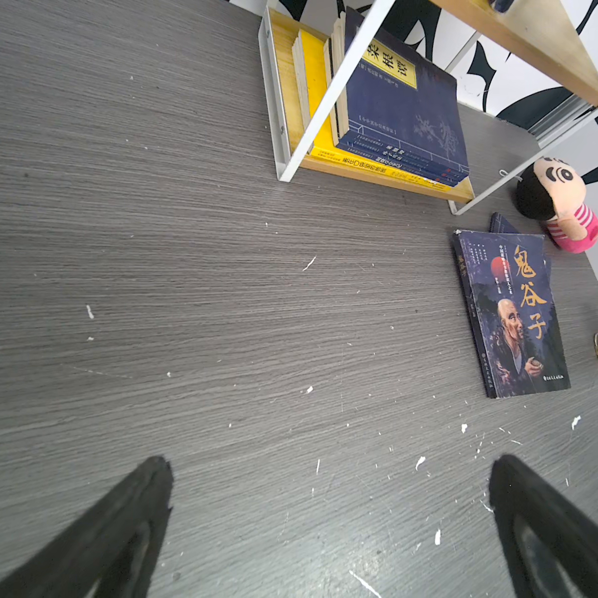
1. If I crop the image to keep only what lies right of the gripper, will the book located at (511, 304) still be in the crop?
yes
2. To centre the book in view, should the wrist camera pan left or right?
right
